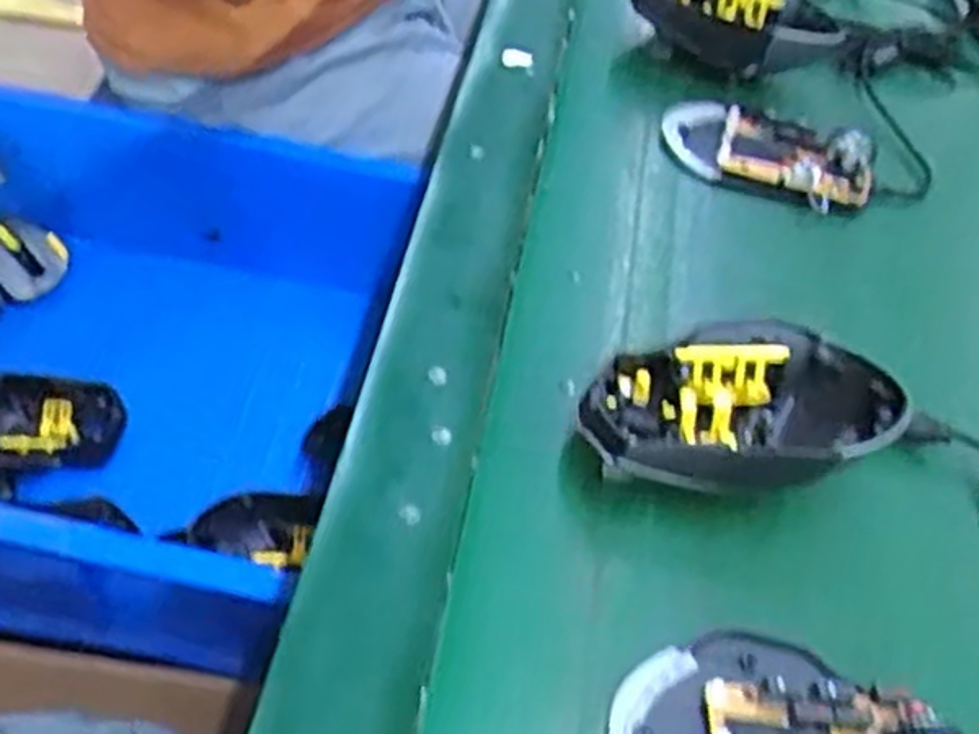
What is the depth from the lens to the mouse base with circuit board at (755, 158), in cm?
54.8
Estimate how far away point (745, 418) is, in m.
0.389
